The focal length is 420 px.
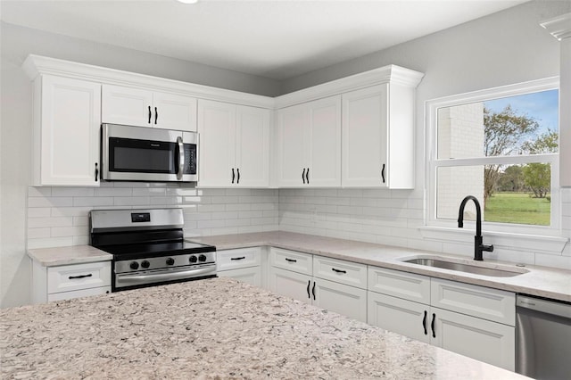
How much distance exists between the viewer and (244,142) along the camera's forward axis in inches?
162

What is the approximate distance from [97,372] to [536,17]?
10.2ft

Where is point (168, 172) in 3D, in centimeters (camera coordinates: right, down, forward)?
(-100, -15, 358)

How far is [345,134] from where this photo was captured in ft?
11.7

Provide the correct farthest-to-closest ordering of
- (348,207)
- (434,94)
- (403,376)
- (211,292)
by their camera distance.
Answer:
(348,207) > (434,94) > (211,292) > (403,376)

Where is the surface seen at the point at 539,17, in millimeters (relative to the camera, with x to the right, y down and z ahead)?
(1640, -1116, 2711)

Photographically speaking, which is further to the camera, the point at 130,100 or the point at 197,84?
the point at 197,84

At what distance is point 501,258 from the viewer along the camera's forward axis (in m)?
2.86

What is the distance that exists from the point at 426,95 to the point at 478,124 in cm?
46

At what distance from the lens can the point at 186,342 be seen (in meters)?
1.22

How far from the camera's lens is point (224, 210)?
4379 mm

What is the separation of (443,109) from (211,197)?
2.35 m

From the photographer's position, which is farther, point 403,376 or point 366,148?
point 366,148

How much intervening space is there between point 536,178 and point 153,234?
10.0ft

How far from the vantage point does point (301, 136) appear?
13.1 feet

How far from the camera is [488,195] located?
307 centimetres

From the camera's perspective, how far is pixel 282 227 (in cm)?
479

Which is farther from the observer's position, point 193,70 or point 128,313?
point 193,70

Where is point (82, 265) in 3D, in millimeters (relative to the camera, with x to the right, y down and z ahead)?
(-1402, 521, 2898)

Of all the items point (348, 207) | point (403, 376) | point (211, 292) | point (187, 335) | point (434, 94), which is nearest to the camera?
point (403, 376)

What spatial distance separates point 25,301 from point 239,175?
80.4 inches

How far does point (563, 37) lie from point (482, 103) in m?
0.91

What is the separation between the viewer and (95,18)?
10.1 ft
